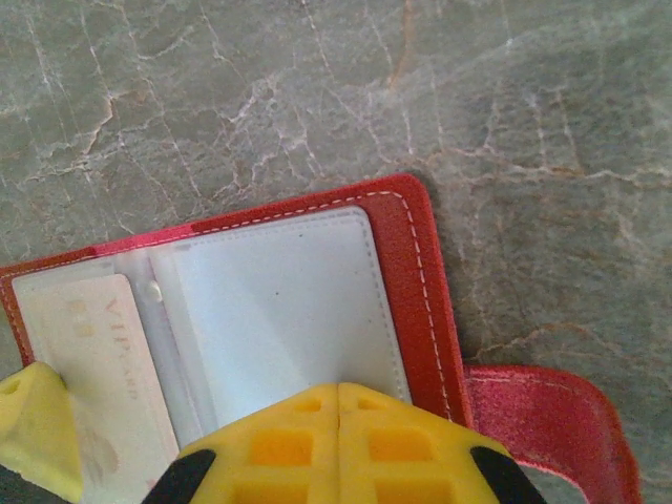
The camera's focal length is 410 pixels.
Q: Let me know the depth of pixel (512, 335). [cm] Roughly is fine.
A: The depth is 8 centimetres.
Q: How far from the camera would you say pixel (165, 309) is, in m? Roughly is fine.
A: The depth is 0.11 metres.
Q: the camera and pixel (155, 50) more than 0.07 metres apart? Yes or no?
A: Yes.
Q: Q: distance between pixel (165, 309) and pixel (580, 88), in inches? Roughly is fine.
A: I'd say 4 inches.
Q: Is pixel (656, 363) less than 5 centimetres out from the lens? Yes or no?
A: No.
